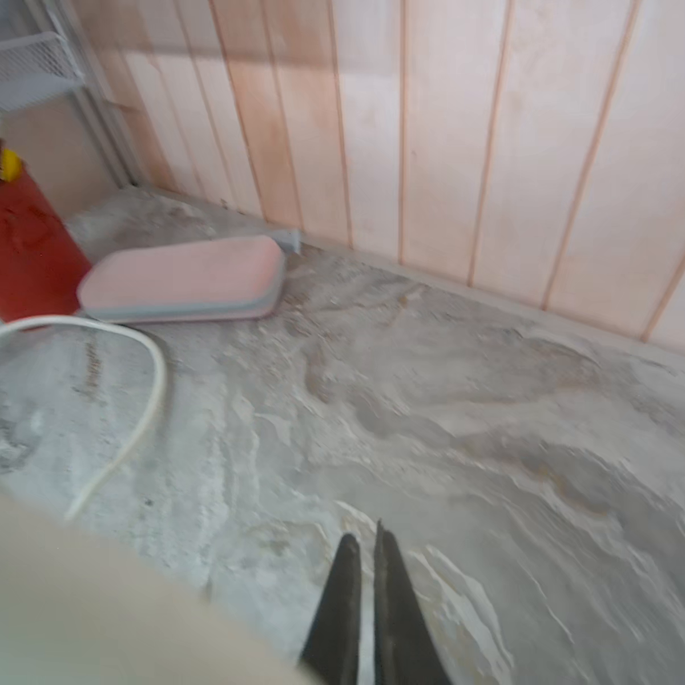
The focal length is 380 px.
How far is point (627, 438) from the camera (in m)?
0.23
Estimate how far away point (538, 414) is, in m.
0.25
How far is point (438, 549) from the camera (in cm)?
20.4
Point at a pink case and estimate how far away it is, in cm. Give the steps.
Position in the image: (181, 279)
Edge pixels: (80, 283), (285, 275)
Span in the image = sqrt((285 - 80)^2 + (283 - 275)^2) = 205 px
True span: about 18.1 cm
Depth = focal length * true span / span in the image = 380 * 18.1 / 205 = 33.6 cm
